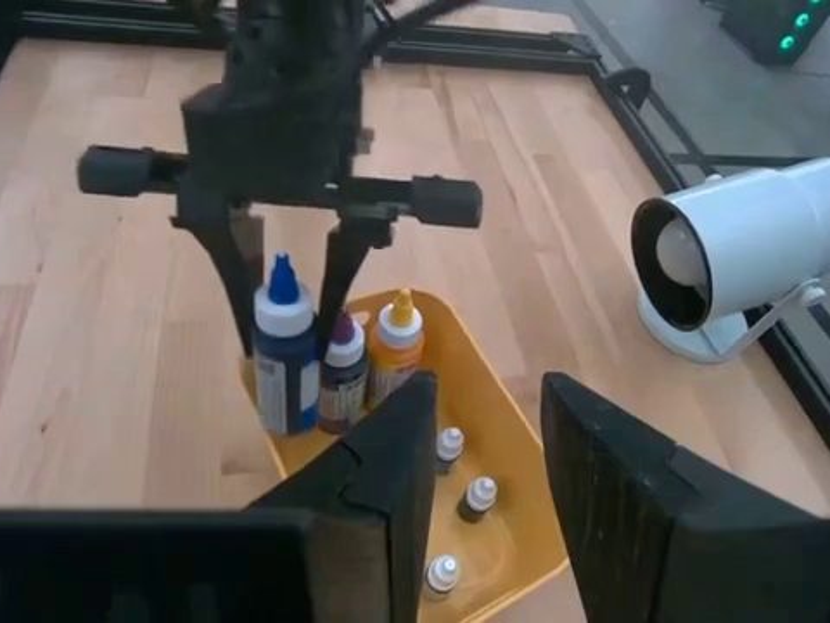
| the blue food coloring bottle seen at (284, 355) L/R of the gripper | left |
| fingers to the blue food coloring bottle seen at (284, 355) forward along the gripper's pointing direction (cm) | 15.8 |
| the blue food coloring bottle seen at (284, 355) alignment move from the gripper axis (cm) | left: 8.8, down: 6.4 |
